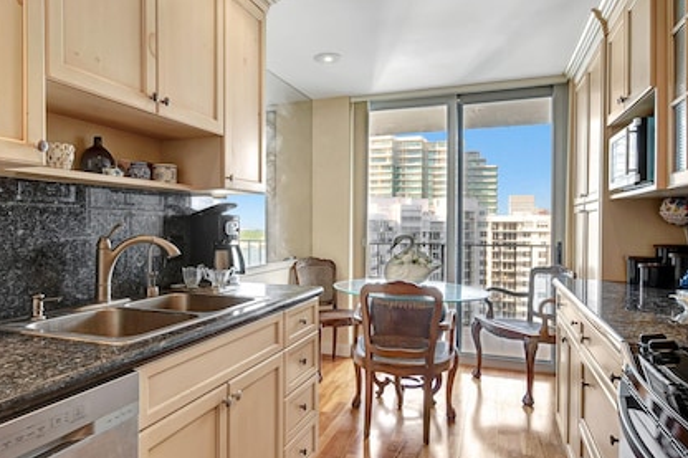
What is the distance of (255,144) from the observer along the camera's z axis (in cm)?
245

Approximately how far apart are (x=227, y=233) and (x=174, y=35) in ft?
3.30

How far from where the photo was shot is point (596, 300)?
7.07 feet

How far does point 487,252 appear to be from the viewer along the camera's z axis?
14.6 ft

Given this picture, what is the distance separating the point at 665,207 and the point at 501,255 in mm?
1781

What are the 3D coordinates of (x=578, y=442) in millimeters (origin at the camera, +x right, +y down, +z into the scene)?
(1014, 935, 2225)

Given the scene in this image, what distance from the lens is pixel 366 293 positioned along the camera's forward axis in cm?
269

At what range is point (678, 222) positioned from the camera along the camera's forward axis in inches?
106

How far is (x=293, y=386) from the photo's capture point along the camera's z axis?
207cm

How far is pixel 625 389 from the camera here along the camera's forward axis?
132 cm

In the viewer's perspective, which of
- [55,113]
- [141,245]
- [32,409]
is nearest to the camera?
[32,409]

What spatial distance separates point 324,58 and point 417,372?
7.42 feet

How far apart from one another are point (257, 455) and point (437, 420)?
1644 mm

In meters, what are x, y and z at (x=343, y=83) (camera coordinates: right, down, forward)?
(-0.02, -1.28, 4.12)

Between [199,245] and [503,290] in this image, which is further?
[503,290]

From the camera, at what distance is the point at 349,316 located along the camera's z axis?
3931 mm

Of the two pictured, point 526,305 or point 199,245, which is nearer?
point 199,245

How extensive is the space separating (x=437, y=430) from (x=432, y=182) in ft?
7.62

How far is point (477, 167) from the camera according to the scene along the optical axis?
444cm

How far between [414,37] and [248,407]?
2.50 metres

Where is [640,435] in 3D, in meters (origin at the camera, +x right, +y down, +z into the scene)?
(0.67, 0.47, 1.17)

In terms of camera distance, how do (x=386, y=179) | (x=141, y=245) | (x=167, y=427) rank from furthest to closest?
(x=386, y=179) → (x=141, y=245) → (x=167, y=427)

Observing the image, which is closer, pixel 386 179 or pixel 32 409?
pixel 32 409
